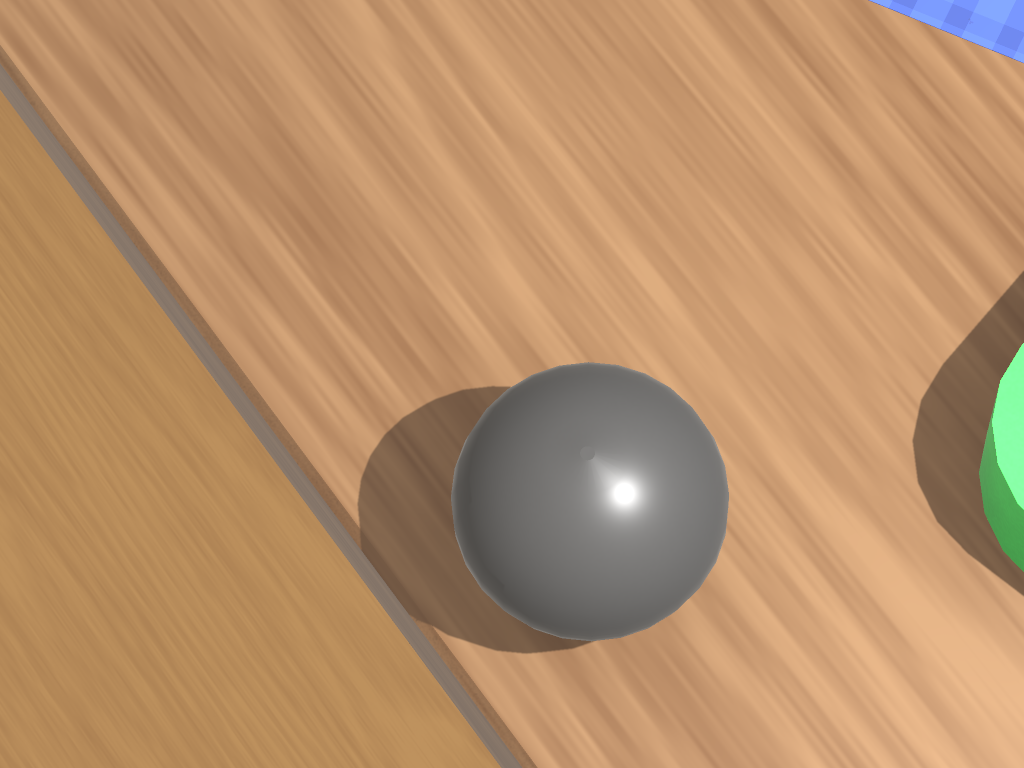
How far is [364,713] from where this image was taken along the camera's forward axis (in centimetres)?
132.2

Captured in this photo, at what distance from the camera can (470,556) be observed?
2.004ft

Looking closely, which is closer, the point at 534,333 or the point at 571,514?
the point at 571,514

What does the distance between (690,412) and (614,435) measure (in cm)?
2.1

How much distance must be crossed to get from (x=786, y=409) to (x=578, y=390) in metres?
0.062

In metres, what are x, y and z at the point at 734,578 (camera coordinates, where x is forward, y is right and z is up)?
(0.639, 0.042, -0.036)

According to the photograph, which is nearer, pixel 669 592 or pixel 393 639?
pixel 669 592

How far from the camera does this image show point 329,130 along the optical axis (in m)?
0.676

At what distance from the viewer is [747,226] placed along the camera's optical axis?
0.665 m

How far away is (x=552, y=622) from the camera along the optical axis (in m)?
0.607

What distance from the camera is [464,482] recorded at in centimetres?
60.9

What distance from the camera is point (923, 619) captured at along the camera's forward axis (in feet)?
2.083

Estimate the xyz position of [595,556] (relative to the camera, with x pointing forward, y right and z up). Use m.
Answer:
(0.596, 0.015, -0.030)

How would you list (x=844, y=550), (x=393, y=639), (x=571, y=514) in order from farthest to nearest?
(x=393, y=639)
(x=844, y=550)
(x=571, y=514)

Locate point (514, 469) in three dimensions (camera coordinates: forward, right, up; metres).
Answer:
(0.599, 0.000, -0.015)

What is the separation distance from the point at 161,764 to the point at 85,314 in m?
0.192

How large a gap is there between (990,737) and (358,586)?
73.0 centimetres

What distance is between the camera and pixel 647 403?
60.5 centimetres

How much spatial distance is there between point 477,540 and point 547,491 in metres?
0.018

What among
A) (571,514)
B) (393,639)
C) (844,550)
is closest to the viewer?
(571,514)

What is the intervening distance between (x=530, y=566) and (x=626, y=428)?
29mm

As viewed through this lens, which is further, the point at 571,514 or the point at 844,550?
the point at 844,550

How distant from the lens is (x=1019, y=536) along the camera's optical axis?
62.6 centimetres
